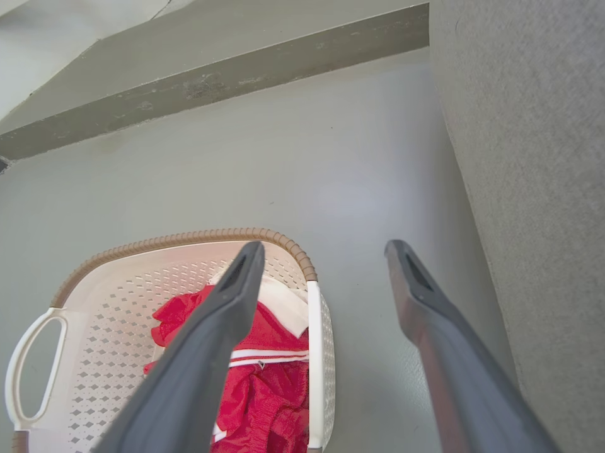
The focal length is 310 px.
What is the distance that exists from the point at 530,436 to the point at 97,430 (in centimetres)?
41.3

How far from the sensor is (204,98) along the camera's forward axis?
1.976ft

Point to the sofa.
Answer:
[590, 188]

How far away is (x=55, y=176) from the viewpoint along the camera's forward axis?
67.4 centimetres

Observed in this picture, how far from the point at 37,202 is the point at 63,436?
54.8cm

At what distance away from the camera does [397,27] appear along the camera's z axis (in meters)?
0.481

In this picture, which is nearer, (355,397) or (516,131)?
(516,131)

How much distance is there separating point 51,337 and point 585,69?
67.8 cm

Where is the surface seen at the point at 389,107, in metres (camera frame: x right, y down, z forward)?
(0.136, -0.186, 0.474)

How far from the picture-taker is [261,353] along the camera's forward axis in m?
0.313

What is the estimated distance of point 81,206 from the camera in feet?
1.986

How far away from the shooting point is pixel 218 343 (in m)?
0.074

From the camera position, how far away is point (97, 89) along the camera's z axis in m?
0.626

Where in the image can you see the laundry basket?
(174, 239)

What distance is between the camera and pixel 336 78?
0.536m

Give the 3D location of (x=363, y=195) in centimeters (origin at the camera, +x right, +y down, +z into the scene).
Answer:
(8.6, -4.2, 42.4)

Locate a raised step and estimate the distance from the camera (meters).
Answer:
(194, 82), 0.573 meters

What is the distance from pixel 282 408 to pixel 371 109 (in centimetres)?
42.6

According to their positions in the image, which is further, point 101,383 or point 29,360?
point 29,360

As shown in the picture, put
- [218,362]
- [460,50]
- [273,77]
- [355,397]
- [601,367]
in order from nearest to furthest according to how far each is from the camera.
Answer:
[218,362]
[601,367]
[460,50]
[355,397]
[273,77]
